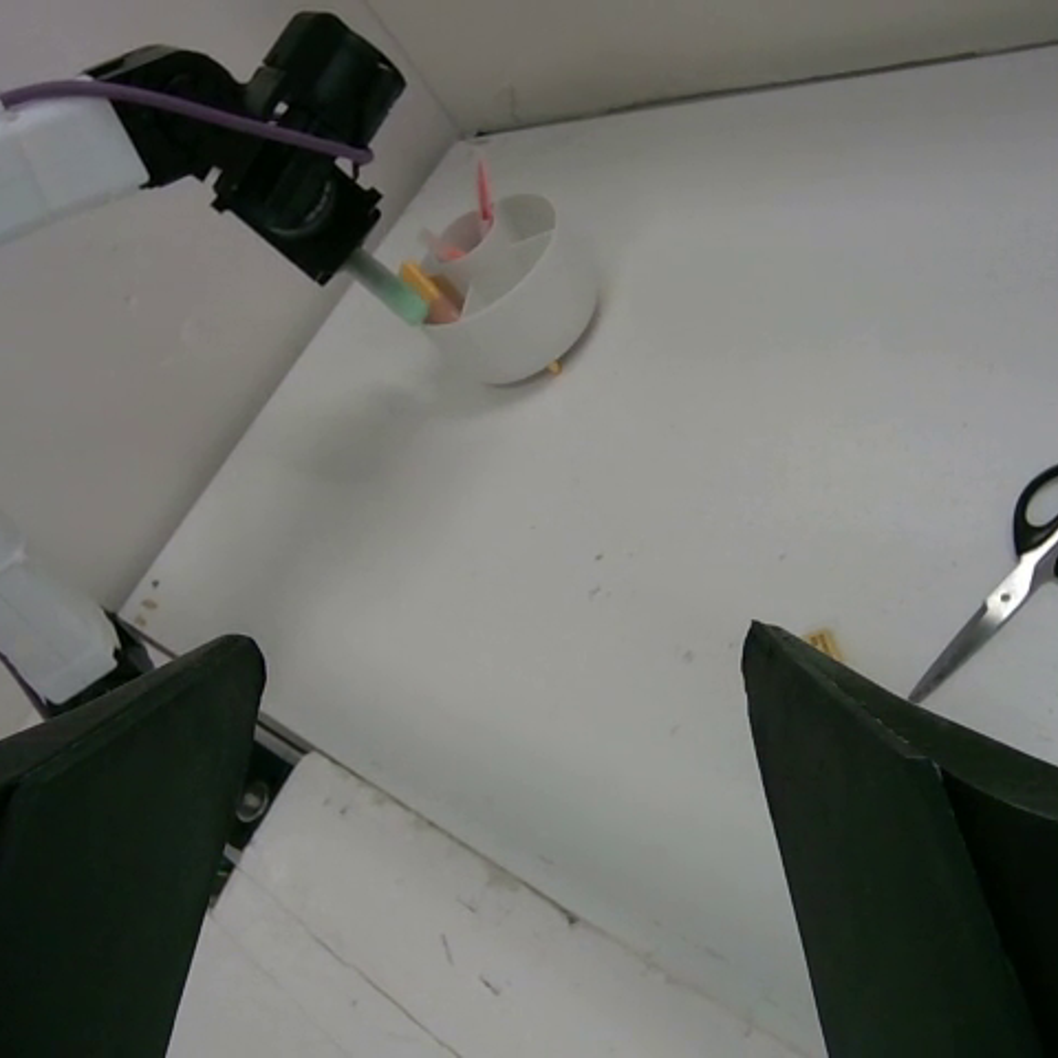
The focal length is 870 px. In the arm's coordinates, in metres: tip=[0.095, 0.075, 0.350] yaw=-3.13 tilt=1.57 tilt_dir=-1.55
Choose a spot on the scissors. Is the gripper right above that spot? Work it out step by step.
Scissors: at (1052, 549)
Where the gripper would land: (916, 1005)
Gap right in the picture ≈ 0.122 m
Gap up in the picture ≈ 0.193 m
Picture right, in the arm's axes = (cos(yaw), sin(yaw)) = (cos(-3.13), sin(-3.13)) = (-1.000, -0.012)
Picture up, in the arm's axes = (-sin(yaw), cos(yaw)) = (0.012, -1.000)
Move = gap right · picture right + gap up · picture up = 0.122 · (-1.000, -0.012) + 0.193 · (0.012, -1.000) = (-0.120, -0.194) m
Goal = tip + move = (0.095, 0.075) + (-0.120, -0.194) = (-0.025, -0.119) m
Length of the move = √((-0.120)² + (-0.194)²) = 0.228 m
Lined up (within 0.02 m)? 0.228 ≥ 0.02, so no
